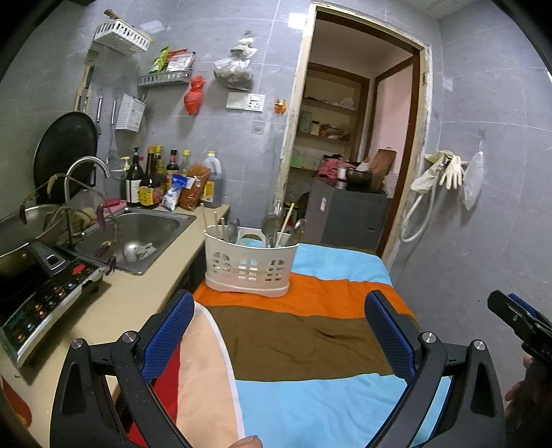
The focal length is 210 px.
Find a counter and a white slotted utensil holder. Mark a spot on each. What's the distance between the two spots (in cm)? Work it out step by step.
Counter: at (131, 303), depth ≈ 32.4 cm
White slotted utensil holder: at (249, 267), depth ≈ 40.8 cm
Difference across the image ≈ 24.0 cm
Depth difference = 40.8 − 32.4 = 8.4 cm
Distance = √(difference across the image² + depth difference²) = √(24.0² + 8.4²) = 25.4 cm
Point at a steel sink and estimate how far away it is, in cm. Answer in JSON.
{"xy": [145, 238], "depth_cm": 77.3}
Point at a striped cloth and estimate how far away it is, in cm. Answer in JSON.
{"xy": [304, 341], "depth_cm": 33.6}
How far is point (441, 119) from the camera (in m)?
0.81
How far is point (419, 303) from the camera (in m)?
0.93
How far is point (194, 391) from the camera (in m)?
0.21
